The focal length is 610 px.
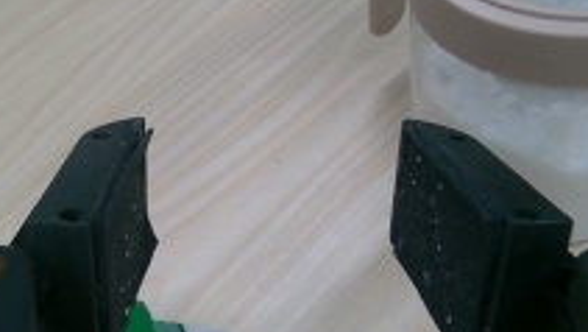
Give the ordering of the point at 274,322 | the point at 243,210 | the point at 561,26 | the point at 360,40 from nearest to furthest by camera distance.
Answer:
the point at 561,26
the point at 274,322
the point at 243,210
the point at 360,40

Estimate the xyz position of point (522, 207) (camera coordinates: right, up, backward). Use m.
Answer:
(0.029, -0.005, -0.082)

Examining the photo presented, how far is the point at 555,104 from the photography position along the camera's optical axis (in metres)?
0.153

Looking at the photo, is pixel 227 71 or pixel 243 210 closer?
pixel 243 210

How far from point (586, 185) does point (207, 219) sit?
12.9 centimetres

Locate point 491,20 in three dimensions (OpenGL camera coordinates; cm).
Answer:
(4.4, 3.3, -14.2)

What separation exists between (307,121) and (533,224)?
180mm

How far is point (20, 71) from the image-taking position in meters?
0.306

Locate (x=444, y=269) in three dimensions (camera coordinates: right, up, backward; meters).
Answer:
(0.022, -0.015, -0.092)

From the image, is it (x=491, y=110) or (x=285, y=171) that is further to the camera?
(x=285, y=171)

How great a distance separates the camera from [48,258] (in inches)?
2.93

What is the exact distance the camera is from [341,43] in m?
0.281

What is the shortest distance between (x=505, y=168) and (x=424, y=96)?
99 millimetres

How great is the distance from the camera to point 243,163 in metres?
0.247

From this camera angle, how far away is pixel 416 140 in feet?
0.331

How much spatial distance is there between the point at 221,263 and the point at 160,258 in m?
0.024

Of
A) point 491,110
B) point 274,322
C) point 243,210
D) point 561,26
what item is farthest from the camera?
point 243,210

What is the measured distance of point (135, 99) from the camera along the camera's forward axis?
280 millimetres

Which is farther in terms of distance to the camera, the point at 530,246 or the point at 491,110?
the point at 491,110

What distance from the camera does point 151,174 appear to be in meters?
0.251

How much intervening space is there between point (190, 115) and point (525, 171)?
5.72 inches

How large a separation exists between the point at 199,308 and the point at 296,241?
4.2cm

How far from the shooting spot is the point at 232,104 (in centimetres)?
26.7
